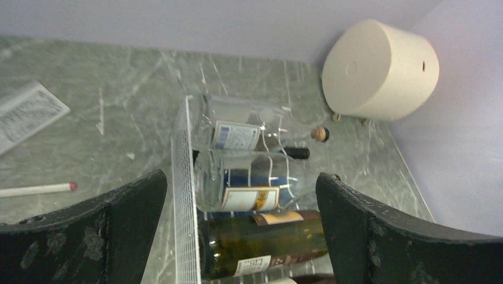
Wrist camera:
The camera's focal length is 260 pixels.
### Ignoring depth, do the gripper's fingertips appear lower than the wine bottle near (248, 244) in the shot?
No.

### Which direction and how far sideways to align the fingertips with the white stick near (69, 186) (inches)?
Roughly 11.3 in to the left for the white stick near (69, 186).

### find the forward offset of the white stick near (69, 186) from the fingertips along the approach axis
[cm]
12.0 cm forward.

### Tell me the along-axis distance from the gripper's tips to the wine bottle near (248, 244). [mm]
22 mm or so.

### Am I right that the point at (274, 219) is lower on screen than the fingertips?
Yes.

